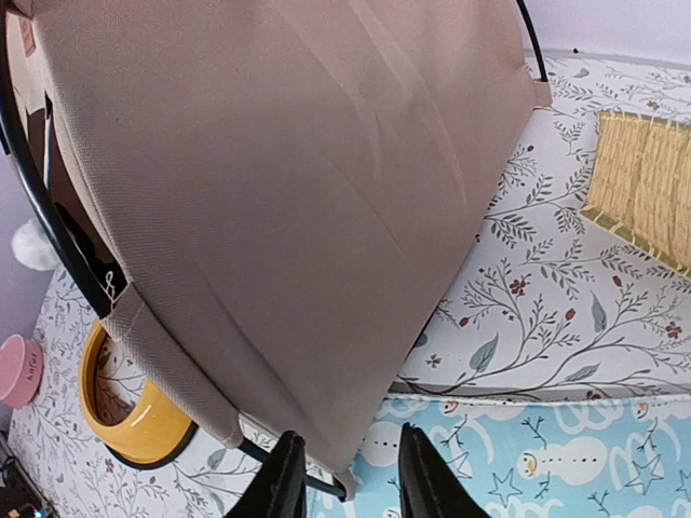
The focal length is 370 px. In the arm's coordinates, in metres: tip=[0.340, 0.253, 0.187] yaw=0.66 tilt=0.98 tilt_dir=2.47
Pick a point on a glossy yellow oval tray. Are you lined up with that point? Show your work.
Glossy yellow oval tray: at (154, 434)
Spot straight below the gripper: (436, 437)
Offset right in the image ≈ -0.254 m
Offset up in the image ≈ -0.004 m
Image right, in the arm's axes = (cos(yaw), sin(yaw)) = (cos(0.66), sin(0.66)) = (0.790, 0.613)
Image up, in the arm's axes = (-sin(yaw), cos(yaw)) = (-0.613, 0.790)
Move = offset right × image right + offset up × image up = -0.254 × (0.790, 0.613) + (-0.004) × (-0.613, 0.790) = (-0.198, -0.159) m
Goal = tip + move = (0.340, 0.253) + (-0.198, -0.159) = (0.142, 0.094) m
Distance to move = √((-0.198)² + (-0.159)²) = 0.254 m
Lined up (within 0.02 m)? 0.254 ≥ 0.02, so no
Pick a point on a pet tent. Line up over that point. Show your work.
Pet tent: at (255, 317)
Spot straight below the gripper: (436, 437)
Offset right in the image ≈ -0.042 m
Offset up in the image ≈ 0.048 m
Image right, in the arm's axes = (cos(yaw), sin(yaw)) = (cos(0.66), sin(0.66)) = (0.790, 0.613)
Image up, in the arm's axes = (-sin(yaw), cos(yaw)) = (-0.613, 0.790)
Move = offset right × image right + offset up × image up = -0.042 × (0.790, 0.613) + 0.048 × (-0.613, 0.790) = (-0.063, 0.012) m
Goal = tip + move = (0.340, 0.253) + (-0.063, 0.012) = (0.277, 0.265) m
Distance to move = √((-0.063)² + 0.012²) = 0.064 m
Lined up to begin with (within 0.02 m)? 0.064 ≥ 0.02, so no
